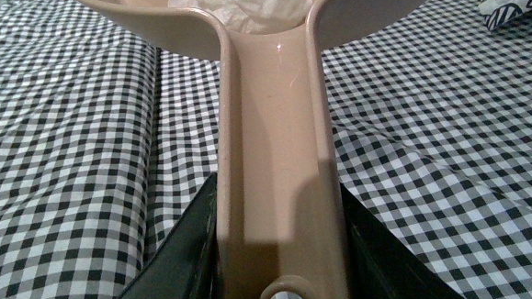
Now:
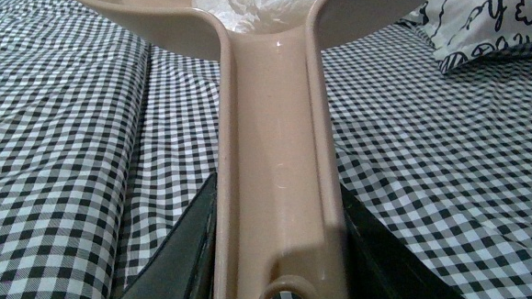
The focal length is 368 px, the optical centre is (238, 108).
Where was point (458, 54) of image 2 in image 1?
[510, 6]
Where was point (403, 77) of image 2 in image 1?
[443, 37]
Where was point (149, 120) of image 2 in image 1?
[164, 111]
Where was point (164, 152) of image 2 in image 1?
[185, 150]
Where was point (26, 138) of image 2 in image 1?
[33, 153]
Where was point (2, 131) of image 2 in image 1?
[6, 146]
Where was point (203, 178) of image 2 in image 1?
hidden
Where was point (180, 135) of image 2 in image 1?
[200, 127]
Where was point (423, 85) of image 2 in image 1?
[467, 46]
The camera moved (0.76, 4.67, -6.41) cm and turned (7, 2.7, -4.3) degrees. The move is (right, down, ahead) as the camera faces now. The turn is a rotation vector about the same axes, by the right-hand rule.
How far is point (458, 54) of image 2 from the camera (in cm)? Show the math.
Same point in image 1: (510, 6)
Lens distortion: small
With the camera's turn undone = (510, 6) rotated by (-7, -2.7, 4.3) degrees = (483, 74)
Disparity in x = 483 − 458 = 25 px
Pixels from centre = 483 − 238 = 245 px
Depth = (focal length × move right − pixels from centre × move ahead) / disparity = (368 × 0.76 − 245 × (-6.41)) / 25 = (279.68 − (-1570.45)) / 25 = 1850.13 / 25 = 74.0 cm
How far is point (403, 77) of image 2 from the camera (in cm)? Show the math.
Same point in image 1: (443, 37)
Lens distortion: small
With the camera's turn undone = (443, 37) rotated by (-7, -2.7, 4.3) degrees = (421, 98)
Disparity in y = 98 − 77 = 21 px
Pixels from centre = 98 − 108 = -10 px
Depth = (focal length × move down − pixels from centre × move ahead) / disparity = (368 × 4.67 − (-10) × (-6.41)) / 21 = (1718.56 − 64.1) / 21 = 1654.46 / 21 = 78.8 cm
